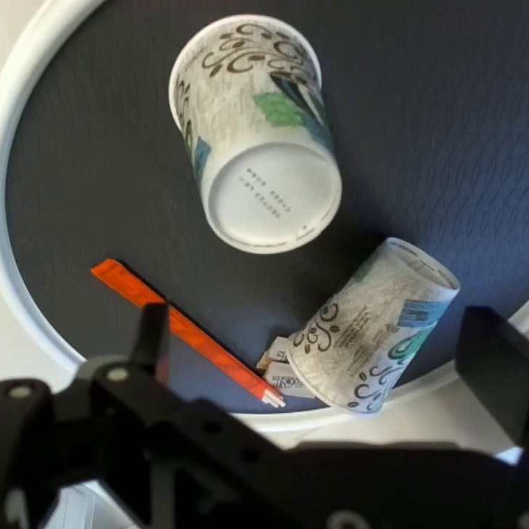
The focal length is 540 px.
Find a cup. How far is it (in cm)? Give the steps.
Location: (245, 98)
Edge pixels: (185, 147), (326, 121)
Size in the image = √((326 - 185)² + (147 - 121)²) = 143 px
Actual size ≈ 6.5 cm
Distance = focal length × actual size / size in the image = 540 × 6.5 / 143 = 24.5 cm
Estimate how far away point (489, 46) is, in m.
0.311
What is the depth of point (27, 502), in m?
0.093
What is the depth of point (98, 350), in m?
0.464
